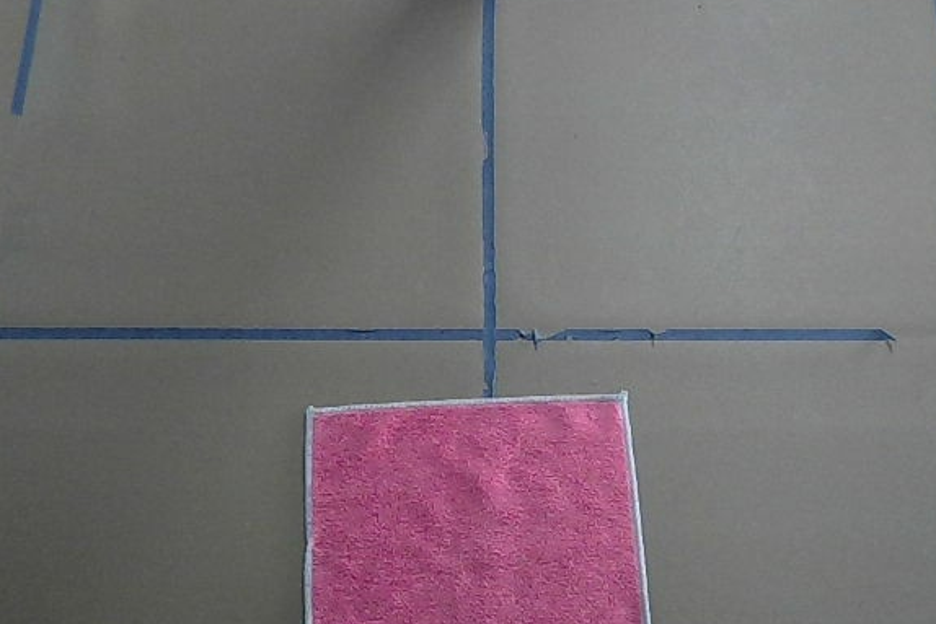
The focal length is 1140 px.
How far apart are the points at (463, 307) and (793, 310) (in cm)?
26.1
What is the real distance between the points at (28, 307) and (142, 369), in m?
0.107
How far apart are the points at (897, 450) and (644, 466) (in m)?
0.192
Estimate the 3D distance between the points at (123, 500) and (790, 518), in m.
0.497
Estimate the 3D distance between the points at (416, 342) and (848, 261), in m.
0.357
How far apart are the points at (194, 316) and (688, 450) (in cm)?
40.0
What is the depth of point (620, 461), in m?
0.856
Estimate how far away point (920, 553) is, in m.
0.837
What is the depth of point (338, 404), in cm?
87.6
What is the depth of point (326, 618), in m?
0.810
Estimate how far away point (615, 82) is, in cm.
98.3
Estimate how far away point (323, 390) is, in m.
0.881
